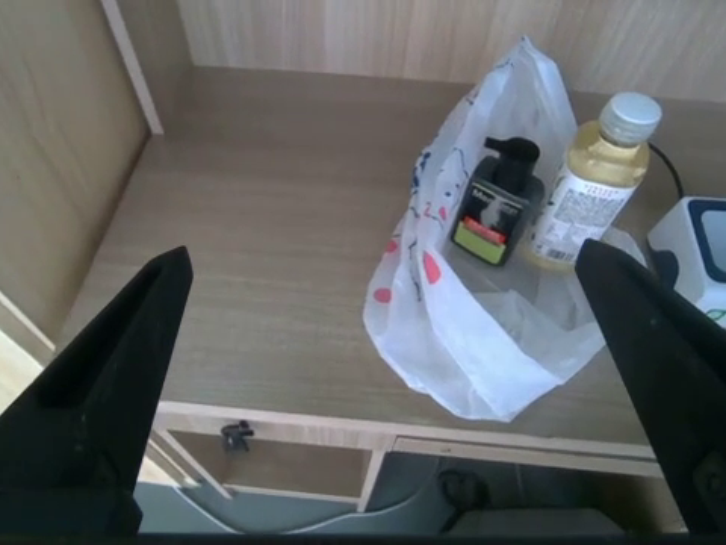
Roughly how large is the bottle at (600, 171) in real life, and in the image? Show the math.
Physical size: about 17.5 cm
Opposite edges: (552, 269), (639, 94)
Size in pixels = sqrt((639 - 552)^2 + (269 - 94)^2) = 195 px
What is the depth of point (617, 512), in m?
0.96
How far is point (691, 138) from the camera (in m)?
0.62
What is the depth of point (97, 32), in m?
0.49
